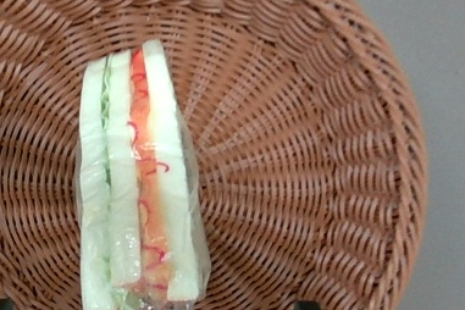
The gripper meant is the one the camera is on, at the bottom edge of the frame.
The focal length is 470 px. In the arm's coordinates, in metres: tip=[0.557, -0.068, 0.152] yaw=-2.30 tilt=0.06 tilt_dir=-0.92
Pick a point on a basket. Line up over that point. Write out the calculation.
Basket: pixel (311, 137)
Spot straight below the gripper: (160, 281)
Error right in the image ≈ 0.088 m
Error up in the image ≈ 0.050 m
Image right, in the arm's axes = (cos(yaw), sin(yaw)) = (cos(-2.30), sin(-2.30)) = (-0.666, -0.746)
Image up, in the arm's axes = (-sin(yaw), cos(yaw)) = (0.746, -0.666)
Move = error right × image right + error up × image up = 0.088 × (-0.666, -0.746) + 0.050 × (0.746, -0.666) = (-0.021, -0.099) m
New position = tip + move = (0.557, -0.068) + (-0.021, -0.099) = (0.536, -0.167) m
Distance to move = √((-0.021)² + (-0.099)²) = 0.101 m
Lined up before moving (within 0.02 m)? 0.101 ≥ 0.02, so no
